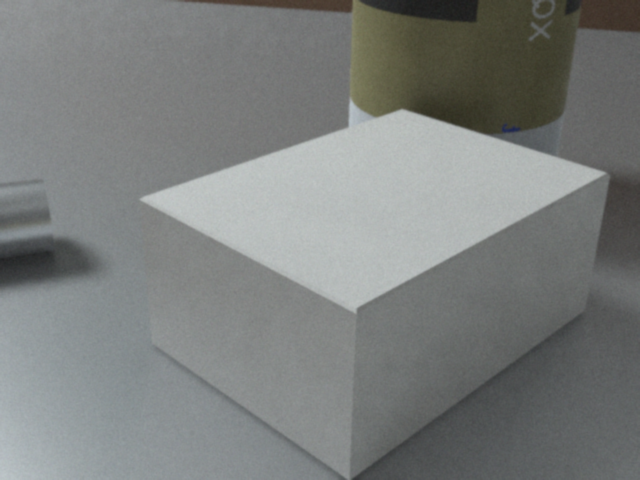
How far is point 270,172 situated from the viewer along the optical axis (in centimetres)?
25.6

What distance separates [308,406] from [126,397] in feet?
0.19

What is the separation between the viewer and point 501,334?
0.24 meters

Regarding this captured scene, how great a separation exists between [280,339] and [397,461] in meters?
0.04

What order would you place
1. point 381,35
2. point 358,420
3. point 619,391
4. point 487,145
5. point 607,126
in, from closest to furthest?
point 358,420 < point 619,391 < point 487,145 < point 381,35 < point 607,126

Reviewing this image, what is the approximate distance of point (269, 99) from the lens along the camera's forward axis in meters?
0.48

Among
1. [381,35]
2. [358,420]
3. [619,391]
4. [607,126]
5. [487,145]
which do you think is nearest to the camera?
[358,420]

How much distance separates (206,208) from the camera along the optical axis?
233mm

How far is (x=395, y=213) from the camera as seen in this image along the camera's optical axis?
232mm

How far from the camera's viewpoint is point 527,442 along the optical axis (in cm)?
22.5

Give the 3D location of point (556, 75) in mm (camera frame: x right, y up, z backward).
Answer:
(88, 61, -319)

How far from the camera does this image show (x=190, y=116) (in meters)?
0.45

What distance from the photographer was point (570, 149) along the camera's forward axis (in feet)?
1.36

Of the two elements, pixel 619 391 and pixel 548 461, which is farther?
pixel 619 391

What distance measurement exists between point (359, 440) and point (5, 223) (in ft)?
0.51

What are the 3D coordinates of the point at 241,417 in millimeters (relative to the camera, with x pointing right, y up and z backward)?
(-21, -48, -232)

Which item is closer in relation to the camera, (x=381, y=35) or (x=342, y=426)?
(x=342, y=426)

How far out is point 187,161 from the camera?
0.39 metres

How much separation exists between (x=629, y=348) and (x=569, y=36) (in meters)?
0.12

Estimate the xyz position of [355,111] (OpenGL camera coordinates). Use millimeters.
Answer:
(14, 52, -345)

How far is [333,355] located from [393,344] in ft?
0.05

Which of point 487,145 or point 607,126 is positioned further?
point 607,126

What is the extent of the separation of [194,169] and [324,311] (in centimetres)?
20.4
